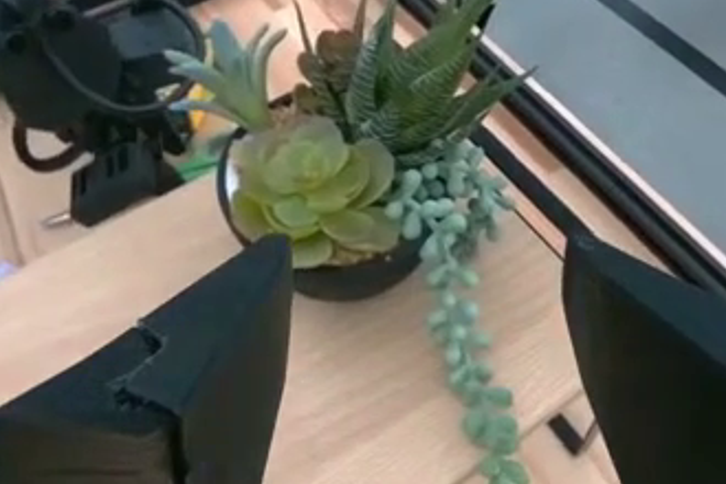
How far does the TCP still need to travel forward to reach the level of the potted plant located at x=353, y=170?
17 cm.
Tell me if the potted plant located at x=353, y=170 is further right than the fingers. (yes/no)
No.
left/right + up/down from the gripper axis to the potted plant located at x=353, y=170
Left: 2 cm / down: 6 cm.
